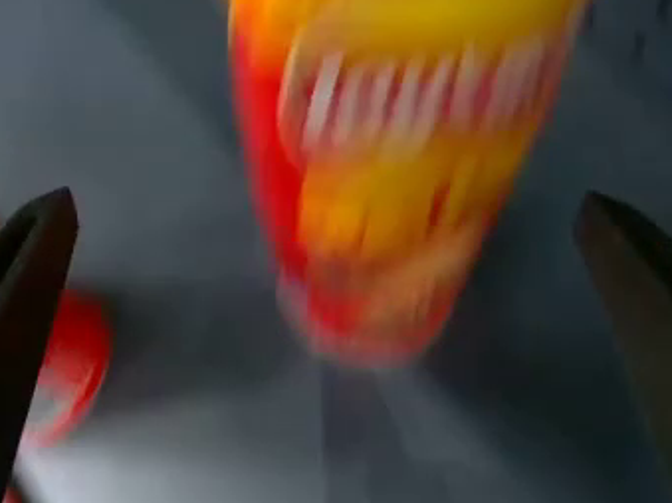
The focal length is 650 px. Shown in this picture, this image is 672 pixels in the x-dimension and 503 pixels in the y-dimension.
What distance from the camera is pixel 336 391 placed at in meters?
0.23

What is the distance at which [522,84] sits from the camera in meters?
0.09

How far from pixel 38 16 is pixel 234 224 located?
15.9 centimetres

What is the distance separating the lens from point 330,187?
11.4 centimetres

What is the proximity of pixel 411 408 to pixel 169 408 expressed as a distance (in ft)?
0.28

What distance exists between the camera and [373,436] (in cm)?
22.6

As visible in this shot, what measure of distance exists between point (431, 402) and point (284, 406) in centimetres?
5.1

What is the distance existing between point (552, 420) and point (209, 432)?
0.12m

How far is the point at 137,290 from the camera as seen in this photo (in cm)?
25.0

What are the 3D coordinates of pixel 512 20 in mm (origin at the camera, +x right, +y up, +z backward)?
(20, 27, -78)

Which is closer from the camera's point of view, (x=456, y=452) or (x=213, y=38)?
(x=456, y=452)

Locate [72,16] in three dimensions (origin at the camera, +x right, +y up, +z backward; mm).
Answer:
(-131, 116, -309)

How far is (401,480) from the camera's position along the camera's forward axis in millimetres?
221

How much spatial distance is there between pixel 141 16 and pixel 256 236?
136 mm

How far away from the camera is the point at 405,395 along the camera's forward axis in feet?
0.76

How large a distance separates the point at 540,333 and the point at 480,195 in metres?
0.13

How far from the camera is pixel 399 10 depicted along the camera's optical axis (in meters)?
0.07

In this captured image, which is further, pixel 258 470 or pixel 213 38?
pixel 213 38

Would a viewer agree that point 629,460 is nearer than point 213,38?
Yes

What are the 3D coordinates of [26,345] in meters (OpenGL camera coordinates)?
(-0.048, -0.015, -0.096)

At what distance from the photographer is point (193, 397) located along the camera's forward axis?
0.23 meters
